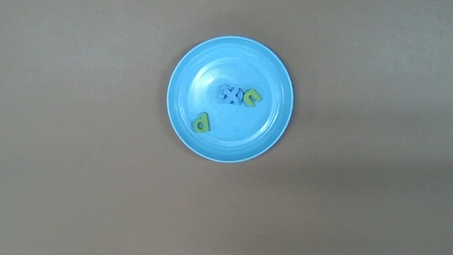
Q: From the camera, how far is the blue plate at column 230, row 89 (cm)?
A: 58.0
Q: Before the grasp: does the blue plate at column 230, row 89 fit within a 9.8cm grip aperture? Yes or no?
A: no
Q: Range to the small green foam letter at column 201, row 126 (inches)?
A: 23.4
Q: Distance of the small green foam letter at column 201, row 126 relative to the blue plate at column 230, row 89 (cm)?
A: 7.6
